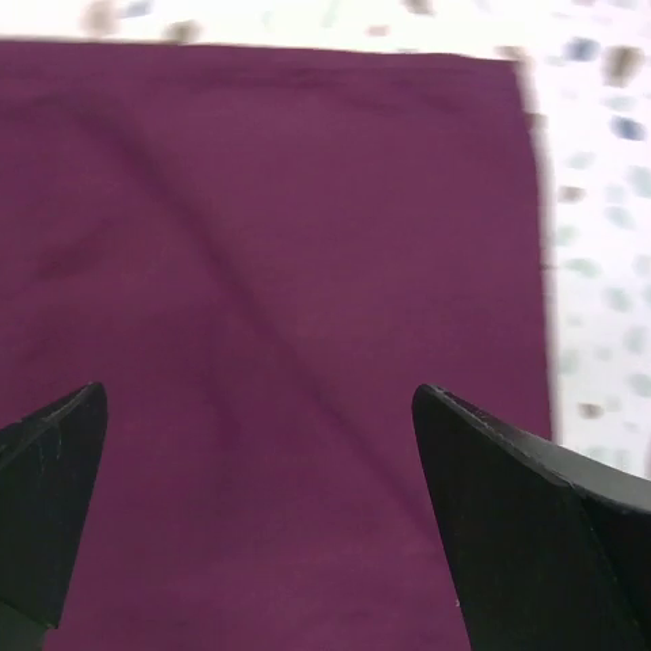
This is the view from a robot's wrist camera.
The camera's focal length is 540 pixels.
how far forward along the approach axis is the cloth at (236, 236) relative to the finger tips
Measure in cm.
12.1
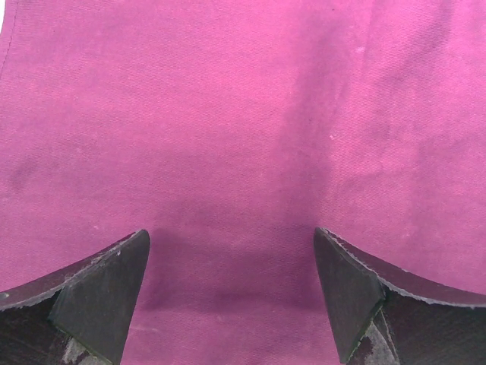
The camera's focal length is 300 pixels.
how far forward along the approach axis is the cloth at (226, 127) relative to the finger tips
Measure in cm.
5.6
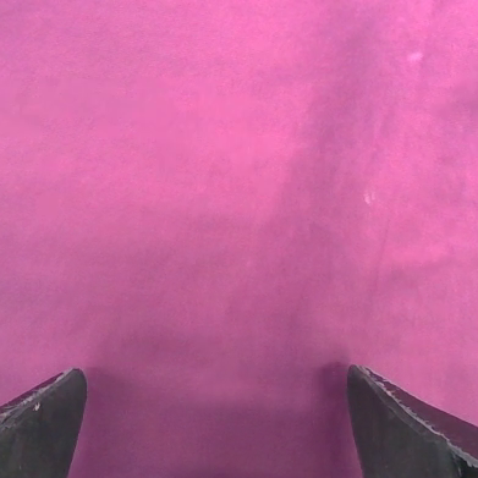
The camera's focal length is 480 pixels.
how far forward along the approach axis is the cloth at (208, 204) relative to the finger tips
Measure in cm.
5.2
